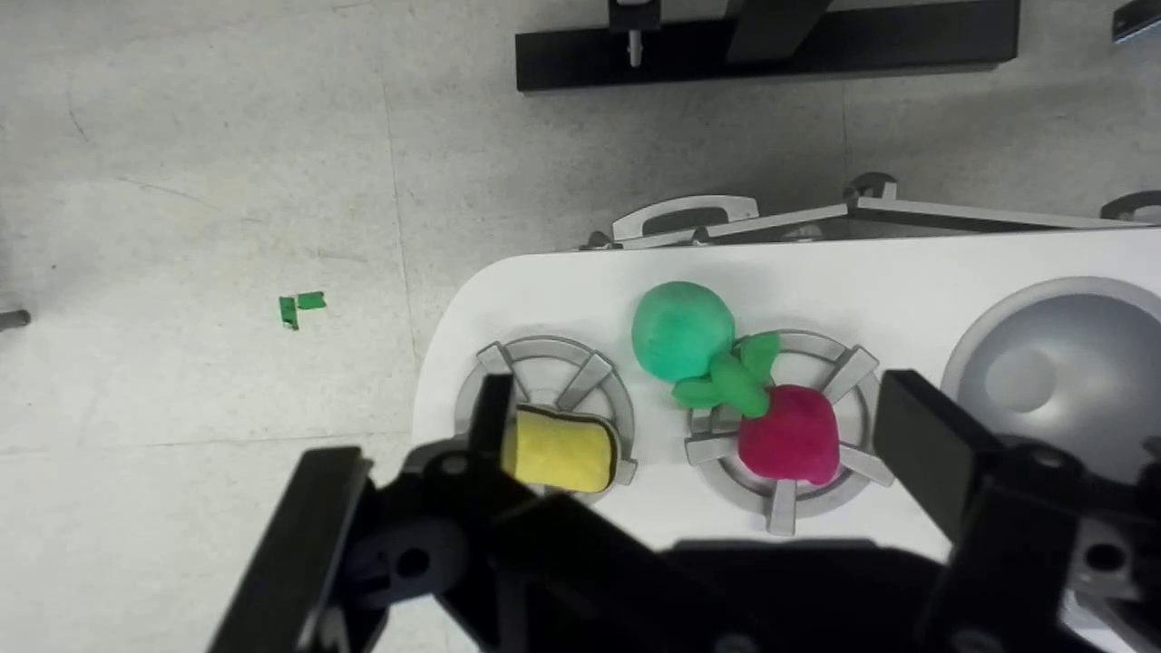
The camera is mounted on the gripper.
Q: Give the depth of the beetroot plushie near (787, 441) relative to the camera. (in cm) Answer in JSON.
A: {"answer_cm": 42.7}
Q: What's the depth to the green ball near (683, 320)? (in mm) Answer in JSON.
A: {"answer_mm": 435}
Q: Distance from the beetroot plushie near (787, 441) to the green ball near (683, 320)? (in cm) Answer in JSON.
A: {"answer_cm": 10.2}
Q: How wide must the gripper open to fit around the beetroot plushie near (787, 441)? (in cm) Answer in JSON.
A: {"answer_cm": 6.2}
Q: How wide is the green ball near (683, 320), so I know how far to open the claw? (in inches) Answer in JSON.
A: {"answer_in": 2.7}
